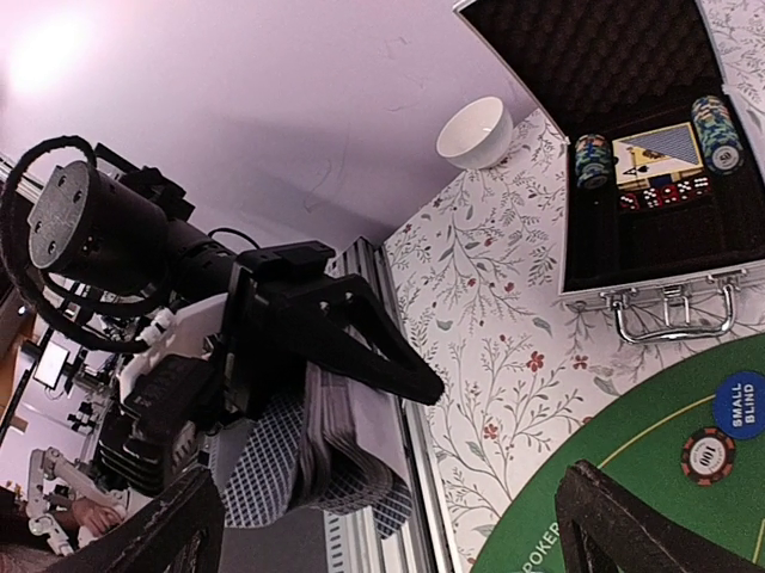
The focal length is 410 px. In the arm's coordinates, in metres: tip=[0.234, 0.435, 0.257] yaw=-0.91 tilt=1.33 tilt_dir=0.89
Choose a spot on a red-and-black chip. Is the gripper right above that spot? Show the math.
Red-and-black chip: pixel (708, 458)
Where the gripper would land: (624, 532)
Gap right in the picture ≈ 0.074 m
Gap up in the picture ≈ 0.026 m
Picture right, in the arm's axes = (cos(yaw), sin(yaw)) = (cos(-0.91), sin(-0.91)) = (0.614, -0.790)
Picture up, in the arm's axes = (-sin(yaw), cos(yaw)) = (0.790, 0.614)
Move = gap right * picture right + gap up * picture up = 0.074 * (0.614, -0.790) + 0.026 * (0.790, 0.614) = (0.066, -0.042) m
Target = tip + move = (0.234, 0.435) + (0.066, -0.042) = (0.300, 0.393) m
Distance to move = sqrt(0.066^2 + (-0.042)^2) = 0.078 m
Lined up (within 0.02 m)? 0.078 >= 0.02, so no
